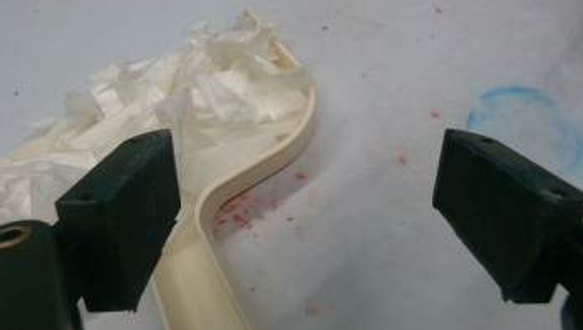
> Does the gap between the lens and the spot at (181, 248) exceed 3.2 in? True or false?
true
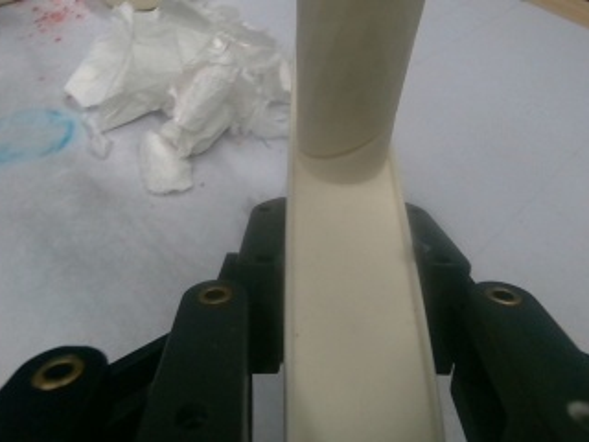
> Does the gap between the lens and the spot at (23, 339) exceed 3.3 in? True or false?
true
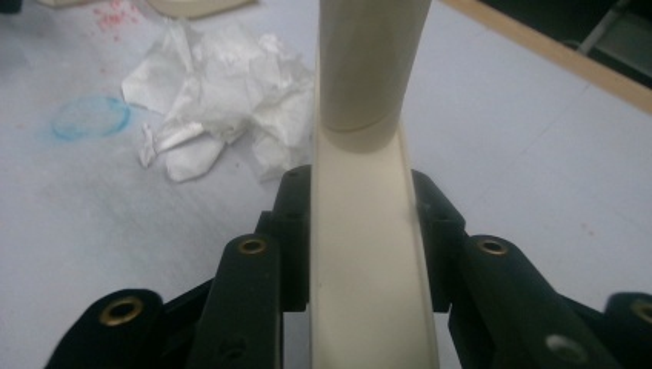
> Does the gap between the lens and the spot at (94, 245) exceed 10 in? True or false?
false
